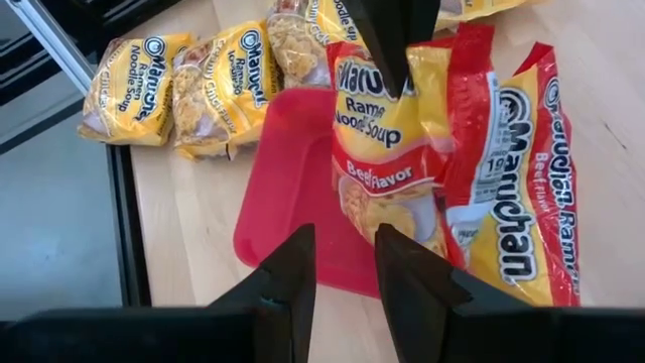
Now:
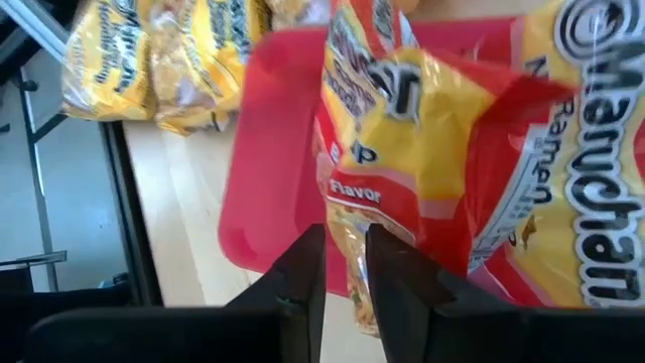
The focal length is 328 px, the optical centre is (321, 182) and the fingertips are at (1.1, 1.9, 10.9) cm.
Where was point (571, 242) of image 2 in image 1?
[496, 240]
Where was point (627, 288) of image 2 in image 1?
[524, 268]
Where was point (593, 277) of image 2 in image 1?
[506, 262]
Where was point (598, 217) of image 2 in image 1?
[508, 224]
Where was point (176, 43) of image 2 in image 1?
[199, 86]
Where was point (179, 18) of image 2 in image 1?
[203, 66]
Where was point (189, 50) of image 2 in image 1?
[210, 93]
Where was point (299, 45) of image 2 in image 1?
[308, 99]
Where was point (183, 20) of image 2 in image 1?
[207, 69]
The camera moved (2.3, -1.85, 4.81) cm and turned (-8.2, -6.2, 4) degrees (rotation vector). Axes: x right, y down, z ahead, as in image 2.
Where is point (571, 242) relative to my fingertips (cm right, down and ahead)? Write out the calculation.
In image 1: (496, 240)
Lens distortion: small
Corrected for the turn = (496, 240) rotated by (8.2, 6.2, -4) degrees = (544, 181)
Shift in y = 181 − 242 = -61 px
Pixels from centre = 181 − 182 = -1 px
Depth = (focal length × move down − pixels from centre × move ahead) / shift = (328 × (-1.85) − (-1) × 4.81) / (-61) = (-606.8 − (-4.81)) / (-61) = -601.99 / (-61) = 9.9 cm
Right of the camera = (x − centre x) × depth / focal length = (571 − 321) × 9.9 / 328 = 7.5 cm
Down from the camera = (y − centre y) × depth / focal length = (242 − 182) × 9.9 / 328 = 1.8 cm
Offset = (right, down, depth) − fingertips = (7.5, 1.8, 9.9) − (1.1, 1.9, 10.9) = (6.4, -0.1, -1.0) cm
Is that point where the fingertips would close? no
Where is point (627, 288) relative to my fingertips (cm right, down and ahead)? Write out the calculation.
In image 1: (524, 268)
Lens distortion: small
Corrected for the turn = (524, 268) rotated by (8.2, 6.2, -4) degrees = (575, 208)
Shift in y = 208 − 288 = -80 px
Pixels from centre = 208 − 182 = 26 px
Depth = (focal length × move down − pixels from centre × move ahead) / shift = (328 × (-1.85) − 26 × 4.81) / (-80) = (-606.8 − 125.06) / (-80) = -731.86 / (-80) = 9.1 cm
Right of the camera = (x − centre x) × depth / focal length = (627 − 321) × 9.1 / 328 = 8.5 cm
Down from the camera = (y − centre y) × depth / focal length = (288 − 182) × 9.1 / 328 = 2.9 cm
Offset = (right, down, depth) − fingertips = (8.5, 2.9, 9.1) − (1.1, 1.9, 10.9) = (7.4, 1.0, -1.8) cm
Is that point where the fingertips would close? no
